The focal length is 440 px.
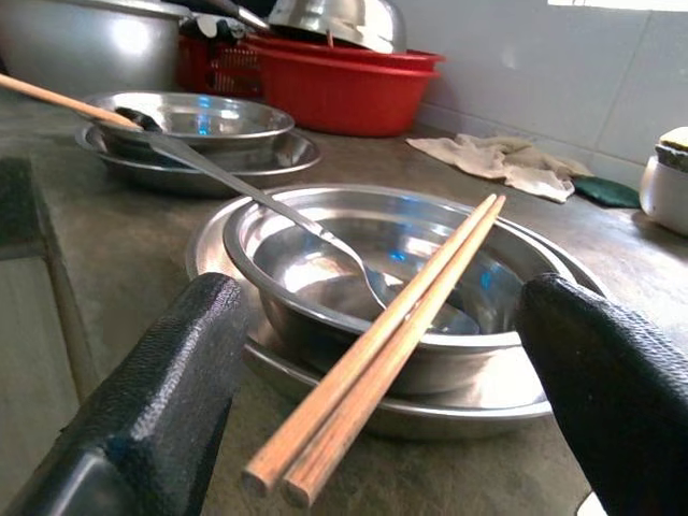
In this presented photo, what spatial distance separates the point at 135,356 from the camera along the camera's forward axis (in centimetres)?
6.5

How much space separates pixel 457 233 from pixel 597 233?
0.263 meters

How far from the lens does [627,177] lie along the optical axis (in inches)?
21.08

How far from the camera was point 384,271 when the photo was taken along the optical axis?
238mm

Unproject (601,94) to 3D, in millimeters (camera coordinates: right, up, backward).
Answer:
(322, 197, -546)

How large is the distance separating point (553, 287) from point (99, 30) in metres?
0.576

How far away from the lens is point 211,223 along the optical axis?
8.12 inches

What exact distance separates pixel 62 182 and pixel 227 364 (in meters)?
0.309

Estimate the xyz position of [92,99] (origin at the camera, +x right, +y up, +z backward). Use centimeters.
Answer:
(-20.0, 12.0, -34.5)

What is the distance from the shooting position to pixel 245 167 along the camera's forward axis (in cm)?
31.4

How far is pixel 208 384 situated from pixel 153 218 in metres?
0.241

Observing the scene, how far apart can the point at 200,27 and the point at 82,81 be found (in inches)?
7.72

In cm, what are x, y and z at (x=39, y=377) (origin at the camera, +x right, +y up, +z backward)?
(-31.9, -13.3, -45.4)

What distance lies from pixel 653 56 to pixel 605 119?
0.078 meters

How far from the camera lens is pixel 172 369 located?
63 mm

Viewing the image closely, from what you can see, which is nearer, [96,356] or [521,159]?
[96,356]

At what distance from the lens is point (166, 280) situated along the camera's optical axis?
0.223 m

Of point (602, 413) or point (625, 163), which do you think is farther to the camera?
point (625, 163)

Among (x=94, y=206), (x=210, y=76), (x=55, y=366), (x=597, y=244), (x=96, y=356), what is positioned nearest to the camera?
(x=96, y=356)

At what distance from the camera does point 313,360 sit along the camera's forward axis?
5.99 inches

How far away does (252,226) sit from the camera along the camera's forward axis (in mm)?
196

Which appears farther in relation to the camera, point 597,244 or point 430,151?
point 430,151

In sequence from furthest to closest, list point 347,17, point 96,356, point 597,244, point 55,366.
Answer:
point 347,17
point 55,366
point 597,244
point 96,356
